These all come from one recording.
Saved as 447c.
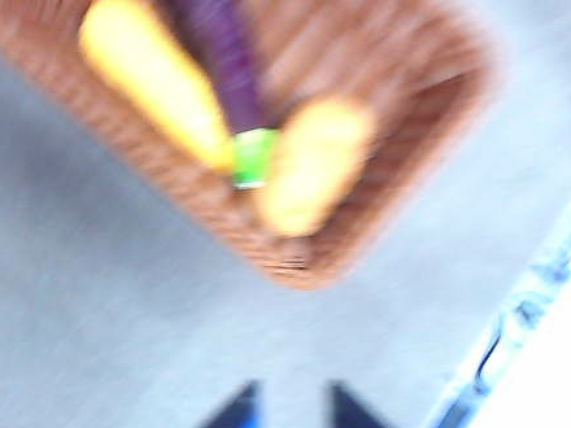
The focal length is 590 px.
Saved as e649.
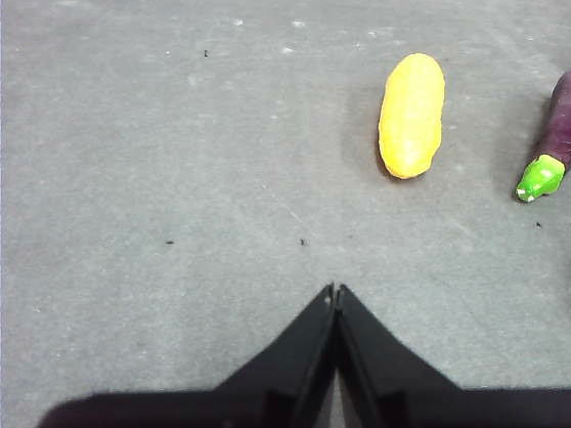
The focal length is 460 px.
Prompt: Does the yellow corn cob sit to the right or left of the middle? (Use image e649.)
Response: Right.

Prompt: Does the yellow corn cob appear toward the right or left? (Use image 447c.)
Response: Left.

